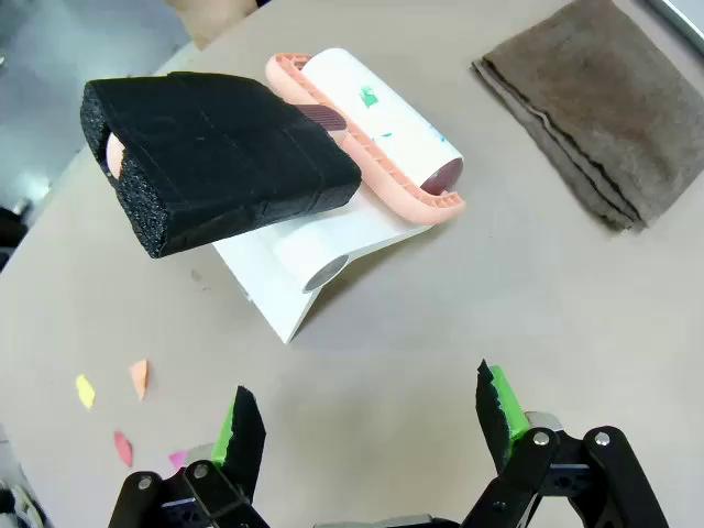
| distance from camera to the surface at <65, 201> | 11.2 inches. |
| the surface at <510, 359> distance from lens | 9.0 inches. |
| est. distance the surface at <65, 201> to the surface at <135, 164> | 11.1 inches. |
| far object the surface at <466, 199> vs the surface at <143, 88> | The surface at <466, 199>. |
| the surface at <152, 283> depth from viewpoint | 10.4 inches. |
| the surface at <581, 123> observed depth | 9.0 inches. |
| distance from camera to the surface at <135, 164> | 3.7 inches. |
